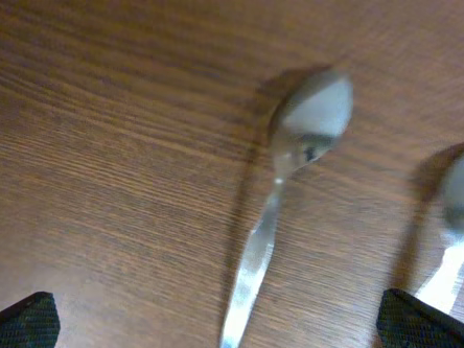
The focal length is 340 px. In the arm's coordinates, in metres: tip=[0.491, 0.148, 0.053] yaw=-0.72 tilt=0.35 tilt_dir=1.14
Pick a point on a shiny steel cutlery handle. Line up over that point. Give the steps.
Shiny steel cutlery handle: pixel (255, 259)
Going straight down, the gripper lands at: (231, 250)
Offset right in the image: about 0.010 m
Offset up in the image: about -0.004 m
Image right, in the arm's axes = (cos(yaw), sin(yaw)) = (cos(-0.72), sin(-0.72)) = (0.752, -0.659)
Image up, in the arm's axes = (-sin(yaw), cos(yaw)) = (0.659, 0.752)
Move = offset right * image right + offset up * image up = 0.010 * (0.752, -0.659) + (-0.004) * (0.659, 0.752) = (0.005, -0.010) m
Target = tip + move = (0.491, 0.148) + (0.005, -0.010) = (0.496, 0.138) m
Distance to move = sqrt(0.005^2 + (-0.010)^2) = 0.011 m
Lined up already (within 0.02 m)? 0.011 < 0.02, so yes
